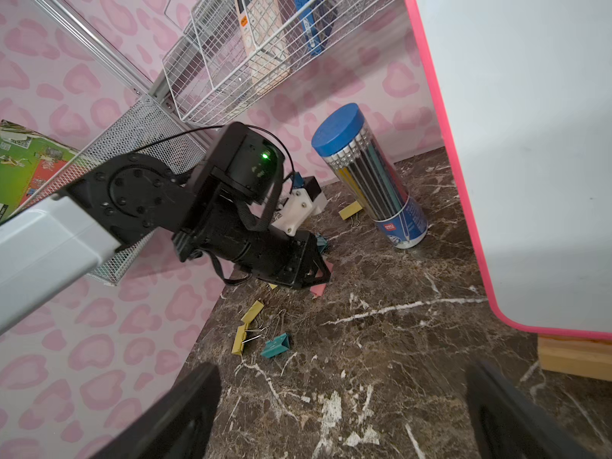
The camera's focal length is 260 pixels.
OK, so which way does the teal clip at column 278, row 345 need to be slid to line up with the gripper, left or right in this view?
Right.
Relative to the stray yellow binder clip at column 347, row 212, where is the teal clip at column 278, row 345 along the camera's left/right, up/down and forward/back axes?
Left by 11.9 centimetres, down by 21.4 centimetres, back by 10.2 centimetres.
